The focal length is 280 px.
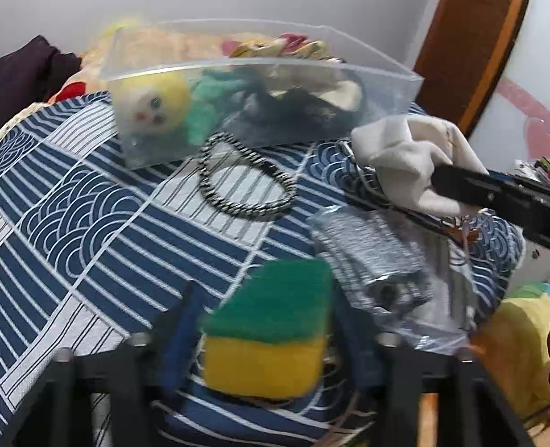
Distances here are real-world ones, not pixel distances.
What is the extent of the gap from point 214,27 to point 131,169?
7.55 inches

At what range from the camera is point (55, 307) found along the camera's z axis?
4.10 inches

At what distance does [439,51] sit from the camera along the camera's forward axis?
1580 millimetres

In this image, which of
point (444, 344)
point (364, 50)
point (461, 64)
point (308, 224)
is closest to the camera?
point (444, 344)

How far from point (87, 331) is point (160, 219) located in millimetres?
78

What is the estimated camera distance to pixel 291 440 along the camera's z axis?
8.8 cm

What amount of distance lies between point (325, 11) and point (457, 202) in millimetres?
1833

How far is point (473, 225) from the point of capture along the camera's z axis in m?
0.200

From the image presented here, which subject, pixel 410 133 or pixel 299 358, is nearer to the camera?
pixel 299 358

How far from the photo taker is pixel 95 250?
13.0 cm

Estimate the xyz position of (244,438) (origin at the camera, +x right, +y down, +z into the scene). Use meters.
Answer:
(-0.011, 0.088, 0.086)

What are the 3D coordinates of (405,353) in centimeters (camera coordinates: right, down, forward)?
(3.9, 3.8, 6.7)

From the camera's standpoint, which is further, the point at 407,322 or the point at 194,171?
the point at 194,171

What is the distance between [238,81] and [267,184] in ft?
0.233

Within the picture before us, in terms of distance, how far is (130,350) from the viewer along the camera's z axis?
0.066m

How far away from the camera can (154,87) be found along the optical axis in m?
0.130

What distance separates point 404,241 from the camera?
0.162 meters

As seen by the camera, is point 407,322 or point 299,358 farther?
point 407,322

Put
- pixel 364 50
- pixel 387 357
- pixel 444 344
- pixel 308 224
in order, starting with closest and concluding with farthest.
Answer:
pixel 387 357 < pixel 444 344 < pixel 308 224 < pixel 364 50

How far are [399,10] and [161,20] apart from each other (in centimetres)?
172.4

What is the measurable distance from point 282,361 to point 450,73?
2339mm

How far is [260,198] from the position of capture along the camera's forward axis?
174 mm

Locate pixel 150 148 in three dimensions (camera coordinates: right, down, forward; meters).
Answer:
(-0.083, -0.049, 0.164)
